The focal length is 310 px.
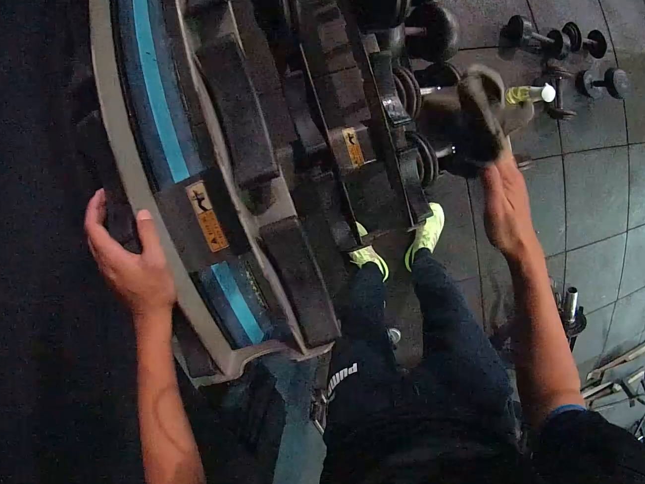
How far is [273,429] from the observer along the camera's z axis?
77.6 cm

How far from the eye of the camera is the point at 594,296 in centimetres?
123.6

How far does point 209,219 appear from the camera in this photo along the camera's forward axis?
1.125ft

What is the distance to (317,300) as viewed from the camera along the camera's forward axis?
0.351m

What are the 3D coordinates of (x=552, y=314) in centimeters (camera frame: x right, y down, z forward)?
(26.9, 8.3, 27.9)

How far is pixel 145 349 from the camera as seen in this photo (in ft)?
0.913

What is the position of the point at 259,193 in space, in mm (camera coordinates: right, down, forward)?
(-68, -52, 324)

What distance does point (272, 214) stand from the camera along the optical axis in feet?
1.111

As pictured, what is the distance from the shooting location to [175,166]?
33.3 centimetres

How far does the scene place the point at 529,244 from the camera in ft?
0.955

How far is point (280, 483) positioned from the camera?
0.619 metres

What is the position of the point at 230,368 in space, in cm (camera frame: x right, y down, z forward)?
(-12.8, 16.5, 37.3)

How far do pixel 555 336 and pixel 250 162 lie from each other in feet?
1.280

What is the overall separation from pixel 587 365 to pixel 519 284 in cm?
211.7
